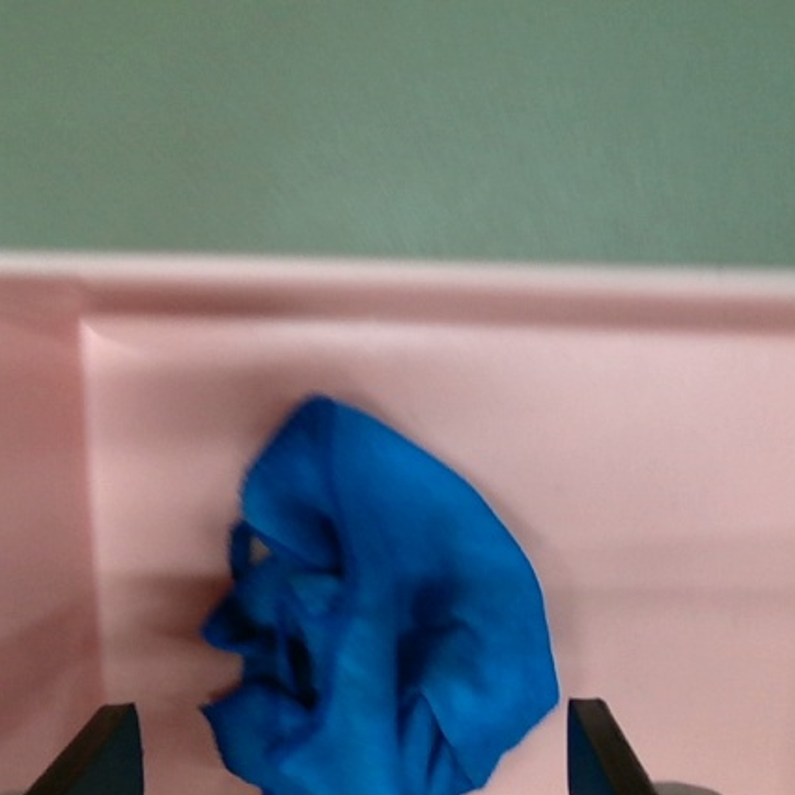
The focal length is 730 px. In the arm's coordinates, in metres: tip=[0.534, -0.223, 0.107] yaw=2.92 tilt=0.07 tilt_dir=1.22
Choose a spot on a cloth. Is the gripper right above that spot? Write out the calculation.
Cloth: at (383, 616)
Where the gripper would land: (367, 600)
Error right in the image ≈ 0.005 m
Error up in the image ≈ -0.006 m
Image right, in the arm's axes = (cos(yaw), sin(yaw)) = (cos(2.92), sin(2.92)) = (-0.976, 0.220)
Image up, in the arm's axes = (-sin(yaw), cos(yaw)) = (-0.220, -0.976)
Move = error right × image right + error up × image up = 0.005 × (-0.976, 0.220) + (-0.006) × (-0.220, -0.976) = (-0.004, 0.007) m
Target = tip + move = (0.534, -0.223) + (-0.004, 0.007) = (0.530, -0.216) m
Distance to move = √((-0.004)² + 0.007²) = 0.008 m
Lined up (within 0.02 m)? 0.008 < 0.02, so yes
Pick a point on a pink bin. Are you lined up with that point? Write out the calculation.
Pink bin: at (736, 465)
Where the gripper would land: (367, 600)
Error right in the image ≈ 0.136 m
Error up in the image ≈ 0.032 m
Image right, in the arm's axes = (cos(yaw), sin(yaw)) = (cos(2.92), sin(2.92)) = (-0.976, 0.220)
Image up, in the arm's axes = (-sin(yaw), cos(yaw)) = (-0.220, -0.976)
Move = error right × image right + error up × image up = 0.136 × (-0.976, 0.220) + 0.032 × (-0.220, -0.976) = (-0.140, -0.001) m
Target = tip + move = (0.534, -0.223) + (-0.140, -0.001) = (0.394, -0.224) m
Distance to move = √((-0.140)² + (-0.001)²) = 0.140 m
Lined up (within 0.02 m)? 0.140 ≥ 0.02, so no
